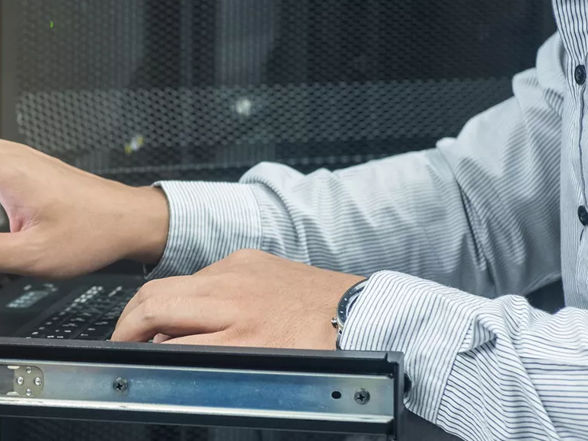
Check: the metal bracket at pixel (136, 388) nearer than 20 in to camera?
no

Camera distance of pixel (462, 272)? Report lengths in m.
1.437

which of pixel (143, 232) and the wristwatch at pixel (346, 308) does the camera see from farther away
pixel (143, 232)

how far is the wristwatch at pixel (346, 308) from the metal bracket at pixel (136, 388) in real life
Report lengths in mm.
164

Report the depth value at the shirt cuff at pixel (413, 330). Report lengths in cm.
105.3

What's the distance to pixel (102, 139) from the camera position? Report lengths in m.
1.587

